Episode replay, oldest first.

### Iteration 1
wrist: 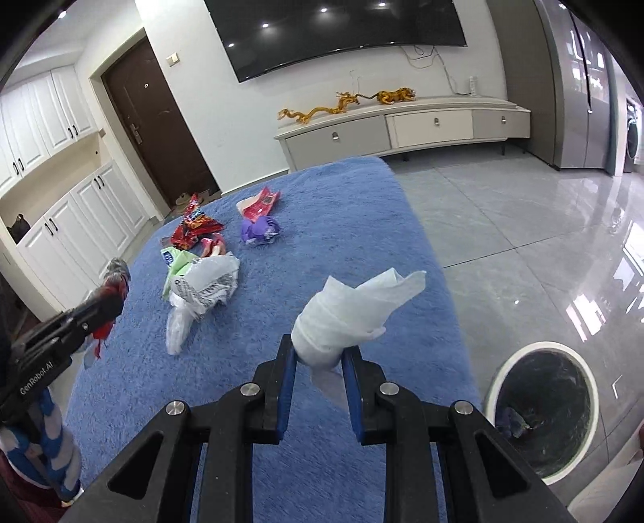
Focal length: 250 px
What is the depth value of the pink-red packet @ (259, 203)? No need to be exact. Approx. 37 cm
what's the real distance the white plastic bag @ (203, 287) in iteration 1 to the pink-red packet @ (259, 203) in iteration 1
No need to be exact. Approx. 18 cm
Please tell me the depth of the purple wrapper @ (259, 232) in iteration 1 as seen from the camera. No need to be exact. Approx. 30 cm

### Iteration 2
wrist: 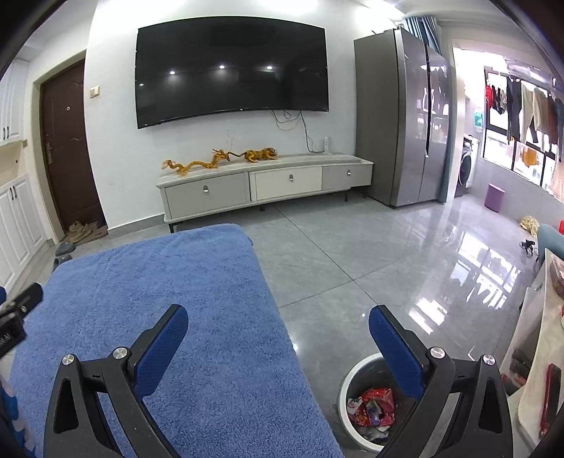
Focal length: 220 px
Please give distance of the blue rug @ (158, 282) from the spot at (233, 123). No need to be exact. Approx. 151 cm
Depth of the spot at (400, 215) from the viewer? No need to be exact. Approx. 171 cm
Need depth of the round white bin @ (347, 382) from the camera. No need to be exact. Approx. 37 cm
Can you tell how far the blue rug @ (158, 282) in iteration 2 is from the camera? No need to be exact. Approx. 35 cm
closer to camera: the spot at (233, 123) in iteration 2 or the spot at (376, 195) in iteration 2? The spot at (233, 123) in iteration 2
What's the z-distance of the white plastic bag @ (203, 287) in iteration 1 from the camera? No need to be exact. Approx. 25 cm
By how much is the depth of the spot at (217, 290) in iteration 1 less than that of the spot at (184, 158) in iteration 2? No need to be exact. 120 cm
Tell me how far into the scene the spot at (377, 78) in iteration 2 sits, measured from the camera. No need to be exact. Approx. 137 cm
